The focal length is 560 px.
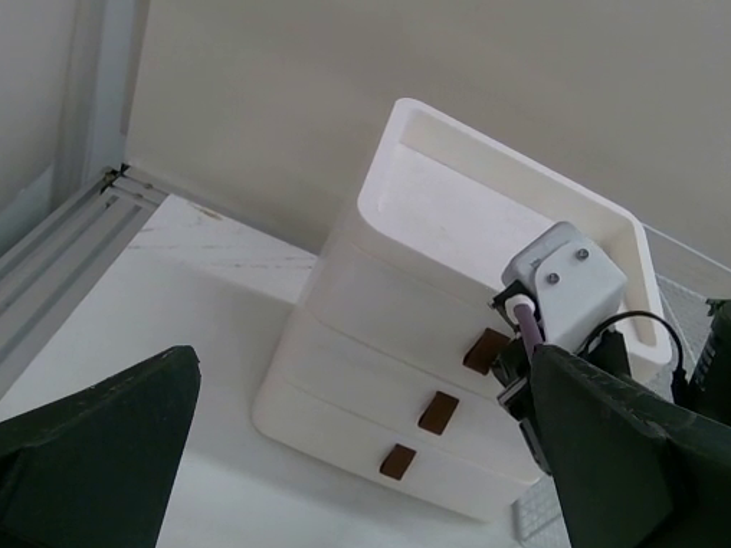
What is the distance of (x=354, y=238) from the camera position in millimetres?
391

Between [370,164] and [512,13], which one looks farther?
[512,13]

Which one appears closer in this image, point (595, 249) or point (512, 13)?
point (595, 249)

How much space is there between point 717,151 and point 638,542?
2.286 feet

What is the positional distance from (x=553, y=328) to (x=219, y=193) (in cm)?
59.2

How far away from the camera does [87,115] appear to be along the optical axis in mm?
756

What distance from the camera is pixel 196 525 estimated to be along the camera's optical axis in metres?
0.438

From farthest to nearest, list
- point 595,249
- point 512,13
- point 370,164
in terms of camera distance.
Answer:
point 512,13, point 370,164, point 595,249

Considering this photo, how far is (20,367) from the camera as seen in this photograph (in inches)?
19.05

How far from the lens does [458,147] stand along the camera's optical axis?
0.521 metres

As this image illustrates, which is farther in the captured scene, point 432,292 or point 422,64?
point 422,64

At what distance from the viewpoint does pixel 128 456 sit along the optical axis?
4.38 inches

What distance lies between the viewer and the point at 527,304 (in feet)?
0.881

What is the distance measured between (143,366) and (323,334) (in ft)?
1.025

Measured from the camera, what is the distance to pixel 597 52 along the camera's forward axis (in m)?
0.603

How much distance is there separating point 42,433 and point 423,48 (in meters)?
0.613

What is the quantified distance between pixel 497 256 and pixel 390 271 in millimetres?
100

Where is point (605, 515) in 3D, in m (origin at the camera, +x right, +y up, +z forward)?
(0.044, -0.044, 0.099)

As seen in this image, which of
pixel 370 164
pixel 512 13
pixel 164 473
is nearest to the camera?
pixel 164 473

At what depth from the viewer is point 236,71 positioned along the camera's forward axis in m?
0.668

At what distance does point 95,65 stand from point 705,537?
2.648ft

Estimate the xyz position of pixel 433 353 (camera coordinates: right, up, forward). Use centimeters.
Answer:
(5.3, -6.2, 43.5)

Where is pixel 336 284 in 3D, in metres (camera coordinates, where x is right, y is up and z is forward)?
(-0.021, -0.008, 0.413)
